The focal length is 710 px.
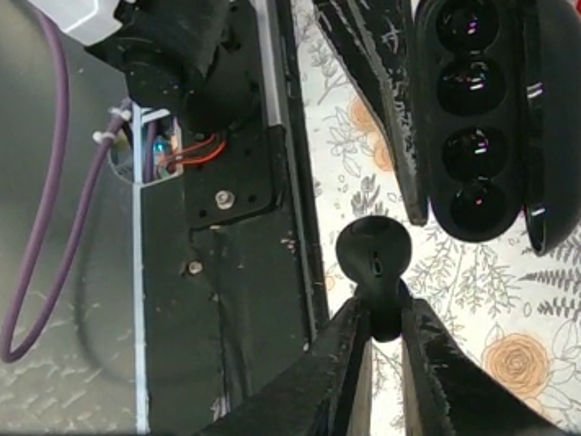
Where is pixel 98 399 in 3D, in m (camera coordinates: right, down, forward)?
(-0.133, 0.128, 0.520)

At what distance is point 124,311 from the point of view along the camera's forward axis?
1.770 feet

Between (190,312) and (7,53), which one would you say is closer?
(190,312)

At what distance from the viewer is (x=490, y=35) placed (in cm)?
16.2

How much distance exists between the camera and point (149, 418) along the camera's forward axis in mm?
496

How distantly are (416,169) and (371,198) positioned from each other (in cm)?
31.5

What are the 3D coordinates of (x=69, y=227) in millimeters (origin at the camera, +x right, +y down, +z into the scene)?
(-173, 8, 592)

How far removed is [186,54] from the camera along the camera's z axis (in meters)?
0.456

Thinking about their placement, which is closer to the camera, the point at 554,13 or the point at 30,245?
the point at 554,13

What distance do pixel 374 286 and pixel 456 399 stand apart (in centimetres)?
5.1

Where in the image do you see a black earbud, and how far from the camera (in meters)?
(374, 253), 0.140 meters

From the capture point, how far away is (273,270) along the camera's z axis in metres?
0.503

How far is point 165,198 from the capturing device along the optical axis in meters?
0.563

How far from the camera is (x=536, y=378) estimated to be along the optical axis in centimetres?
40.7

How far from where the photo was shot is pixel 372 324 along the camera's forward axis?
0.137m

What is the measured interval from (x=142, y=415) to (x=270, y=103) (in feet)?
0.808

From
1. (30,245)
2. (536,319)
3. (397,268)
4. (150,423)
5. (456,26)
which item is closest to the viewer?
(397,268)

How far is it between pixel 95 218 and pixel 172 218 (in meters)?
0.072
